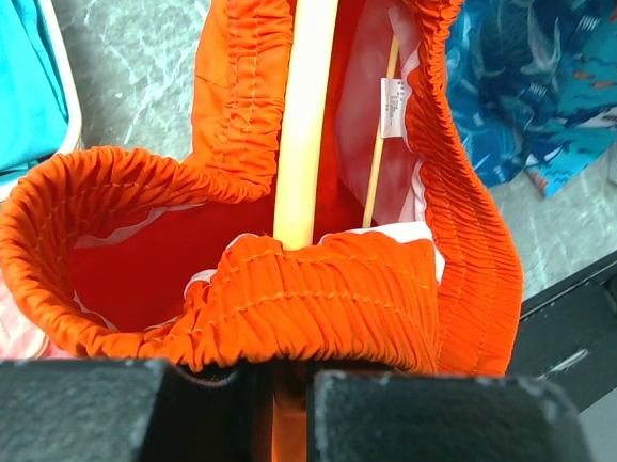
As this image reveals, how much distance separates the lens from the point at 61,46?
0.42 m

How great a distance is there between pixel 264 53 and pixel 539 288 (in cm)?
49.1

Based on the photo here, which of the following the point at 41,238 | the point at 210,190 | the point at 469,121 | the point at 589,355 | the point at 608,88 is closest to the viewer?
the point at 41,238

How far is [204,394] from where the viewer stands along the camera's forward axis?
4.2 centimetres

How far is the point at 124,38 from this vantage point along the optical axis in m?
0.54

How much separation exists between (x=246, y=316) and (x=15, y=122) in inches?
17.81

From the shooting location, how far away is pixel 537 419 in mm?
31

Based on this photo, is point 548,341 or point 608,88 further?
point 548,341

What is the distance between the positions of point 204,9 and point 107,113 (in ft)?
0.65

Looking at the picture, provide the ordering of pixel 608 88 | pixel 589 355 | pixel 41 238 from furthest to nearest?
pixel 589 355 → pixel 608 88 → pixel 41 238

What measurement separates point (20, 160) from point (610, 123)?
2.041ft

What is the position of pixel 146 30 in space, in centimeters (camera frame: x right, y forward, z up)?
(-20.9, 54.4, 25.9)

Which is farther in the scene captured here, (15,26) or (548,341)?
(548,341)

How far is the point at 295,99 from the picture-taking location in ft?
0.37

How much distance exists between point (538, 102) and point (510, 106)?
0.04 meters

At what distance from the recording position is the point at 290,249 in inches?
4.56

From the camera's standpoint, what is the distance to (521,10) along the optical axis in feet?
1.32

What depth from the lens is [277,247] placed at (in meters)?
0.10

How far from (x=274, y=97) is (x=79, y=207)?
0.06 metres

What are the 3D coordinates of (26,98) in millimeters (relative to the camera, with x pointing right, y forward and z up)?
(-280, 418, 131)

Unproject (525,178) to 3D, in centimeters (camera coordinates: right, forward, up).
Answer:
(28.5, 54.2, 6.8)

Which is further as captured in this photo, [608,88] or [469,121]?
[469,121]

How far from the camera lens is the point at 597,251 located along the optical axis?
1.713ft
